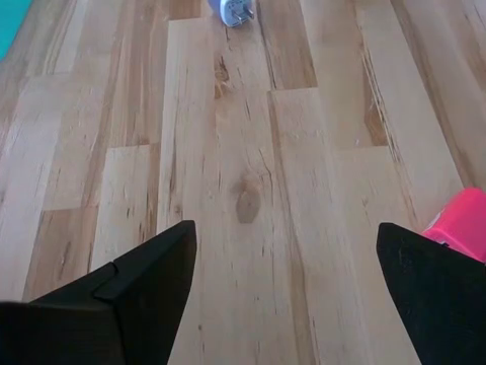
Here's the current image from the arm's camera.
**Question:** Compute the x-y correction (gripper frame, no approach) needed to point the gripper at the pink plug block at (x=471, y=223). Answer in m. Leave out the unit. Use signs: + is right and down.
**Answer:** (0.114, 0.030)

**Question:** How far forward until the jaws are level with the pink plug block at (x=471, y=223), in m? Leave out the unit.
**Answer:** 0.073

